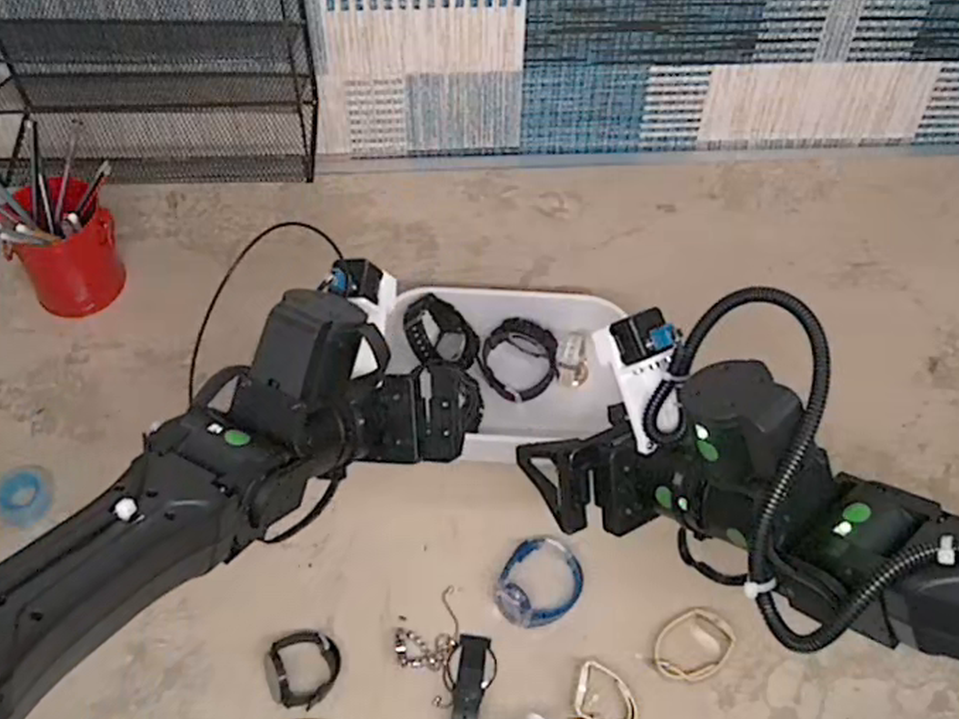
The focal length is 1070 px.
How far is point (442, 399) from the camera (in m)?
0.772
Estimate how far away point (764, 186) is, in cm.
121.2
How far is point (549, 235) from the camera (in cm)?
117.0
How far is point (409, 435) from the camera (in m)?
0.763
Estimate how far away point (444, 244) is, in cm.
115.9
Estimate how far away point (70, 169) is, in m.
1.058
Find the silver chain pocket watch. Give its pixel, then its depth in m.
(410, 650), 0.877 m
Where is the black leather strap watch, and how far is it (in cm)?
(473, 671), 86.9 cm
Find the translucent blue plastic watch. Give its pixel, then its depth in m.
(541, 582), 0.920 m
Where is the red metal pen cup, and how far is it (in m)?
(78, 271), 1.102 m
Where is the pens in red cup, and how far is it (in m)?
(45, 220), 1.070 m
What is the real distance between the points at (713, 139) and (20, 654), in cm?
100.0
